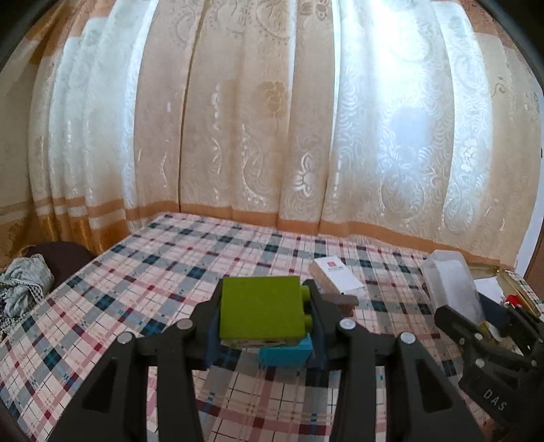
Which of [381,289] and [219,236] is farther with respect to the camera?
[219,236]

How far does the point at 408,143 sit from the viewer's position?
313mm

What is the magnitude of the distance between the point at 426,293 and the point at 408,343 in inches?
11.73

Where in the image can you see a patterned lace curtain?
[238,119]

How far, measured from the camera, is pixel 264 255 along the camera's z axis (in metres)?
0.334

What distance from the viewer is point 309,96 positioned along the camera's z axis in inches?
11.72

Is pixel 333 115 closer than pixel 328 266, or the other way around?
pixel 328 266

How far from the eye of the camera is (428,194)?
32.6cm

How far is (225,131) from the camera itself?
364 millimetres

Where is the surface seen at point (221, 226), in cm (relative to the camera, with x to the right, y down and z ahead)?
(-9.0, -1.2, 41.8)

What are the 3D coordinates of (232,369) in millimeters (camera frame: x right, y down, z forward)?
(-29, 120, 154)

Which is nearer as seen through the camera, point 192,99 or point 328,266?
point 328,266

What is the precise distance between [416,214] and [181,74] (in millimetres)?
573

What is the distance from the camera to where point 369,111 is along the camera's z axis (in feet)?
0.987

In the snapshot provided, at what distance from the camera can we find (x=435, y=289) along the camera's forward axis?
12.6cm

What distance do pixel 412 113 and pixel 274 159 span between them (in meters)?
0.305

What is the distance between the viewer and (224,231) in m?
0.402

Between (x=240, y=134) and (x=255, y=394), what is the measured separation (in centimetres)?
39.6
